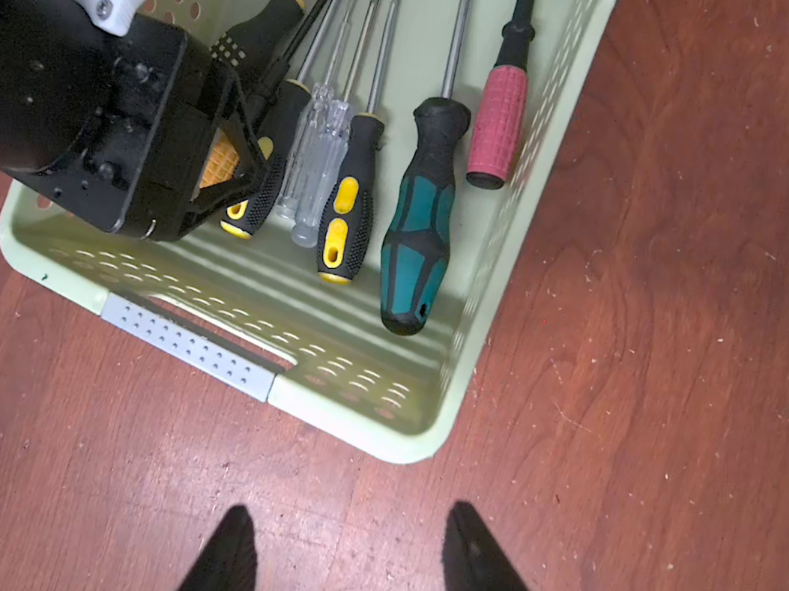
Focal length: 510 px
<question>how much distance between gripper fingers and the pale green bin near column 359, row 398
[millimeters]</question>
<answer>Around 100 mm to the pale green bin near column 359, row 398.</answer>
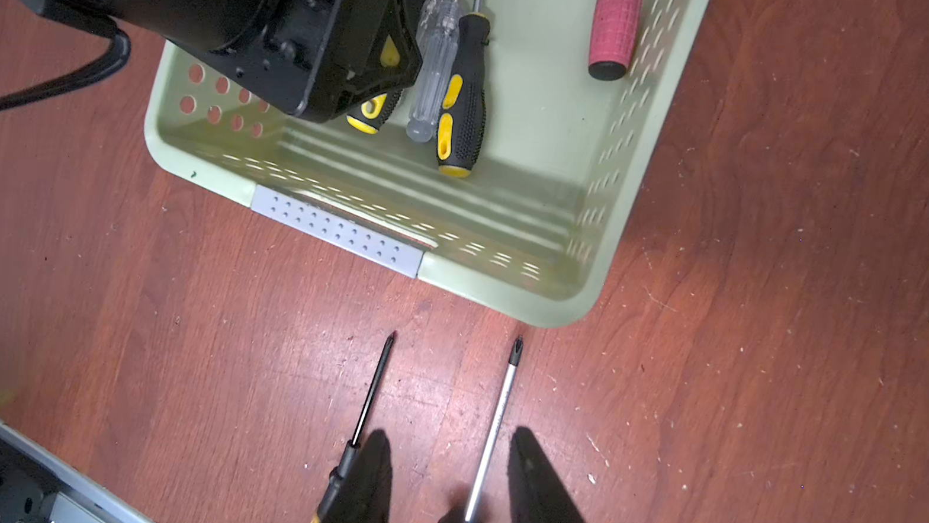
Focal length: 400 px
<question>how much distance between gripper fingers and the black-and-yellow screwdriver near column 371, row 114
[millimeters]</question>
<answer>Around 179 mm to the black-and-yellow screwdriver near column 371, row 114.</answer>
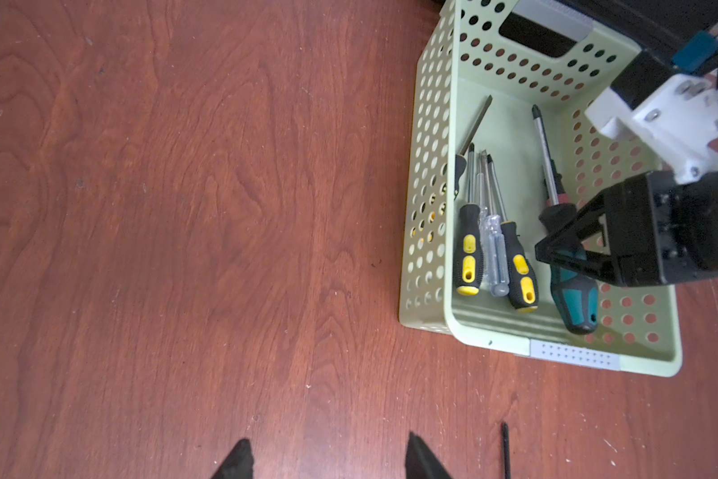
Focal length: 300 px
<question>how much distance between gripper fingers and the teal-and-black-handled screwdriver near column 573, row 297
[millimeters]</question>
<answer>Around 276 mm to the teal-and-black-handled screwdriver near column 573, row 297.</answer>
